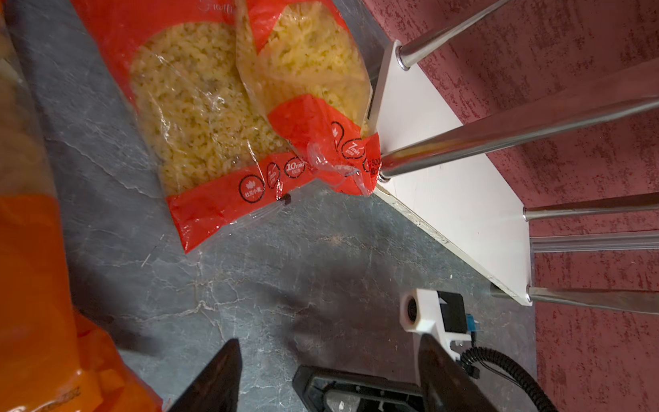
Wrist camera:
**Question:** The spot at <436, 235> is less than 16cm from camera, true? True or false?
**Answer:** false

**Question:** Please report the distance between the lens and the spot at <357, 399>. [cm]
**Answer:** 18cm

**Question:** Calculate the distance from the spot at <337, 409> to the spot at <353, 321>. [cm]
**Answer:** 14cm

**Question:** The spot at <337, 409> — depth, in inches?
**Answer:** 7in

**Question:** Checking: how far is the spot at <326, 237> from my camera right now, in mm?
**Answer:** 308mm

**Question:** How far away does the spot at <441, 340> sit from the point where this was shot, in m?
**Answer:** 0.22m

